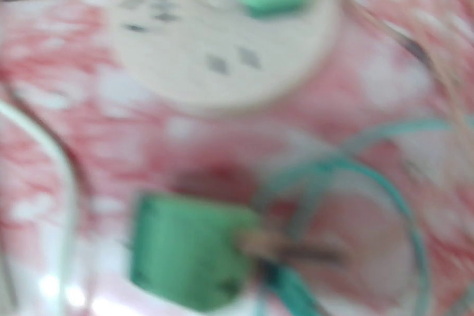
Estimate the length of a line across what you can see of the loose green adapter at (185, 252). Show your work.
Physical size ≈ 4.4 cm
Edge pixels: (130, 244), (250, 262)
Apparent size = sqrt((250 - 130)^2 + (262 - 244)^2) = 121 px
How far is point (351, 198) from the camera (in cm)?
14.5
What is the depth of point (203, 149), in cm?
15.9
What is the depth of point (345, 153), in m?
0.145
